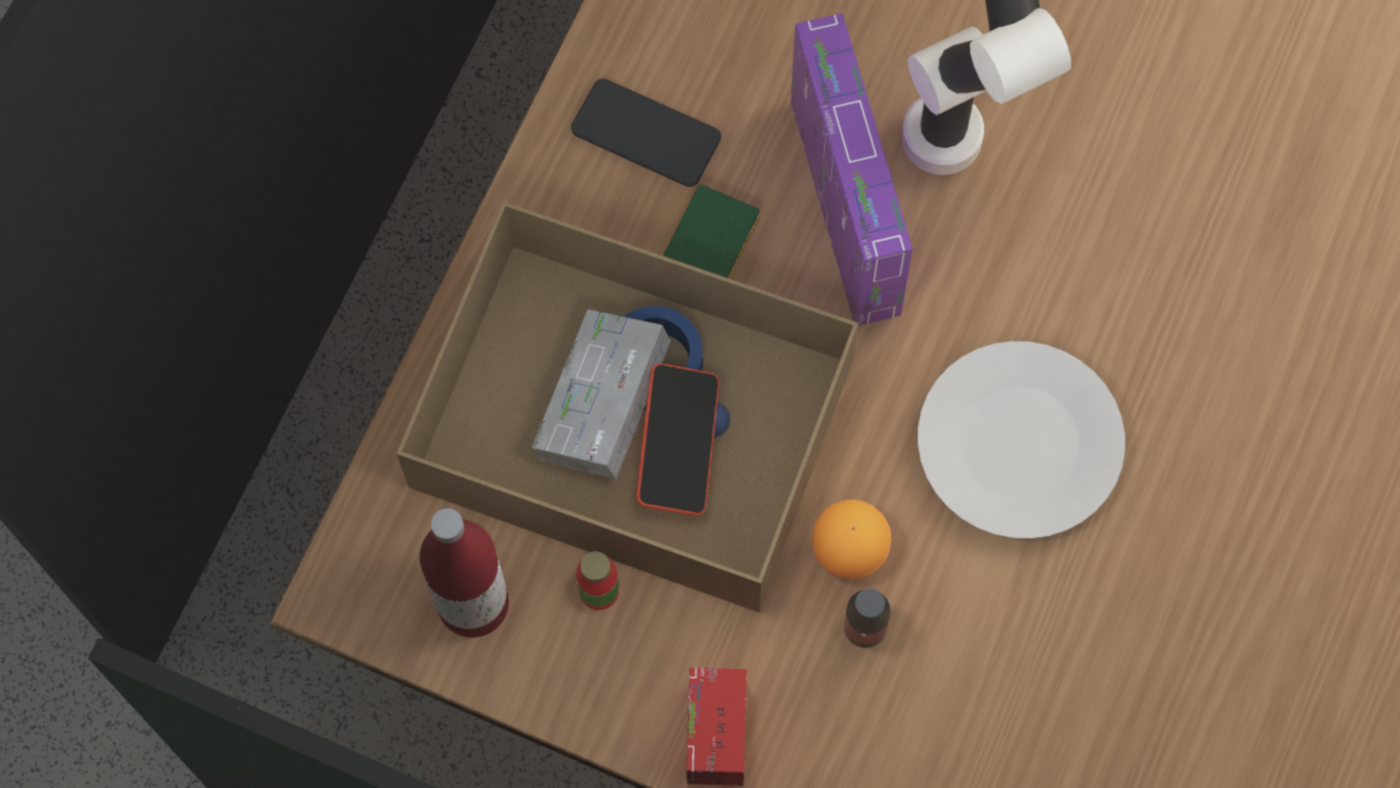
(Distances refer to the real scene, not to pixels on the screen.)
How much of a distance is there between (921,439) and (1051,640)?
0.835 feet

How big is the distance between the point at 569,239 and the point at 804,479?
363mm

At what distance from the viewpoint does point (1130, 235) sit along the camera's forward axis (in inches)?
121.52

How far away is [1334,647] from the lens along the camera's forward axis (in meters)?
2.935

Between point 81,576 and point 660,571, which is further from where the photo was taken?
point 81,576

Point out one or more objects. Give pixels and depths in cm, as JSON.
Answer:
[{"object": "sponge", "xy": [713, 232], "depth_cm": 305.8}]

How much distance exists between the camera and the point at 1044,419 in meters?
3.014

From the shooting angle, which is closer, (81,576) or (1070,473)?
(1070,473)

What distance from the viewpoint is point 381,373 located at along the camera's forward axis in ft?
12.633

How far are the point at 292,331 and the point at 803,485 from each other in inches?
40.21

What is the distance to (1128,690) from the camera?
292.1 centimetres

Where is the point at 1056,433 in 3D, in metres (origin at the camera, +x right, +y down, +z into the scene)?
(0.384, 0.043, 3.009)

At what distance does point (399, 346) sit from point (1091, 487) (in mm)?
1225

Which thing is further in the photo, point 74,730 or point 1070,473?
point 74,730

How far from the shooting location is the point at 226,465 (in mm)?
3670

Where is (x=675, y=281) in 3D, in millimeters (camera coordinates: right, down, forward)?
(-26, -121, 2999)

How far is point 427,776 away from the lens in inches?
144.45

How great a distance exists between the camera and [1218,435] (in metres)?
3.011
